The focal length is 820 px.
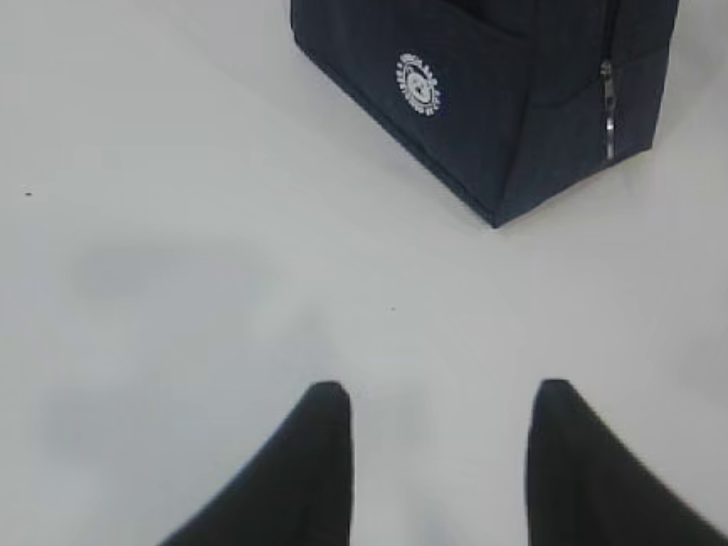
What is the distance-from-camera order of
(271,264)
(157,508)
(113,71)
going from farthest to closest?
(113,71)
(271,264)
(157,508)

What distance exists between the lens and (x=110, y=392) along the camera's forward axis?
1.299 ft

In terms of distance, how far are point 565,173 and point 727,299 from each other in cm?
10.1

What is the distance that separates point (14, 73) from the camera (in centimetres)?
53.5

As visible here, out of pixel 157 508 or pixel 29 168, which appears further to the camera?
pixel 29 168

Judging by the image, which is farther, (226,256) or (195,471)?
(226,256)

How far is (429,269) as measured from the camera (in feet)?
1.39

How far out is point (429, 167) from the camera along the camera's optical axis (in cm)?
46.0

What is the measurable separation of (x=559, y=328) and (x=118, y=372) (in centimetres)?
21.0

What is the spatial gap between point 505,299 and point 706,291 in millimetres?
101

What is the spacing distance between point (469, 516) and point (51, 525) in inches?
6.81

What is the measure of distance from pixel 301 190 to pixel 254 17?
163mm

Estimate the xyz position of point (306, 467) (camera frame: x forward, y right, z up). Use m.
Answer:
(0.093, -0.006, -0.021)

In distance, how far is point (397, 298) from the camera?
0.41m

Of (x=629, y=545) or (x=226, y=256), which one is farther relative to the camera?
(x=226, y=256)

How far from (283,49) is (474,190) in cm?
18.5

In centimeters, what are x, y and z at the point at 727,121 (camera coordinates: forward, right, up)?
(47.3, 21.5, 8.9)

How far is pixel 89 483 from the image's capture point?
14.61 inches

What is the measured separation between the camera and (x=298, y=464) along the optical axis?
0.09 m

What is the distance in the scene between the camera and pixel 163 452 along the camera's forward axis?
37.6 centimetres

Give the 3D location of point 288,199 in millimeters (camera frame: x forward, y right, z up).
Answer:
(459, -42, 41)

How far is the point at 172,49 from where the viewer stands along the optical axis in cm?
54.1

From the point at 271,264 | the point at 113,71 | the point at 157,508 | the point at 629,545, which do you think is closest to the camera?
the point at 629,545
